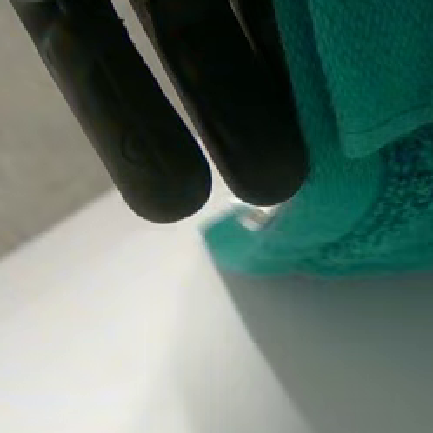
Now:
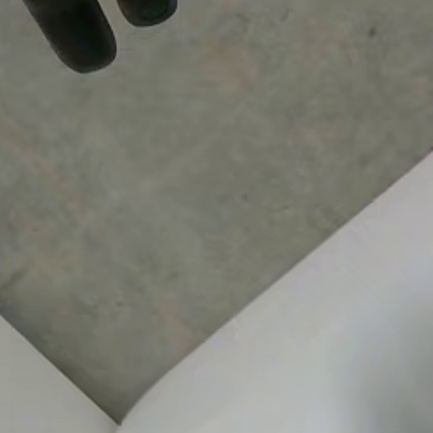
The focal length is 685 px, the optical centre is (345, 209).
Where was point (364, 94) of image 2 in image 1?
[60, 130]
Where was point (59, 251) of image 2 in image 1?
out of view
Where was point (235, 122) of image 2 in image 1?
out of view
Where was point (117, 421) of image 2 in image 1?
out of view
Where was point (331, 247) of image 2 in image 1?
[10, 262]
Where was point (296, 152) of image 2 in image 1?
out of view
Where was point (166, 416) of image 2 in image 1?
out of view
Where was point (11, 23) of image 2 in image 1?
out of view
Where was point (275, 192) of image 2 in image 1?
out of view
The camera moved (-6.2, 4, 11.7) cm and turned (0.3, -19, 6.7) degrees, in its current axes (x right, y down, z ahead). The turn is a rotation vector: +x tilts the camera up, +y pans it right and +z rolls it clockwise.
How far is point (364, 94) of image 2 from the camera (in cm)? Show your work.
In image 1: (60, 130)
Lens distortion: small
With the camera's turn undone = (60, 130) rotated by (-0.3, 19, -6.7) degrees = (295, 158)
Parallax in x = 295 - 364 = -69 px
Pixels from centre = 295 - 345 = -50 px
Depth = (focal length * move right - pixels from centre * move ahead) / parallax = (685 * (-6.2) - (-50) * 11.7) / (-69) = (-4247 - (-585)) / (-69) = -3662 / (-69) = 53.1 cm
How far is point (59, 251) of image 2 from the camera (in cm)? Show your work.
In image 1: out of view, so can't triangulate
Depth: about 53.1 cm
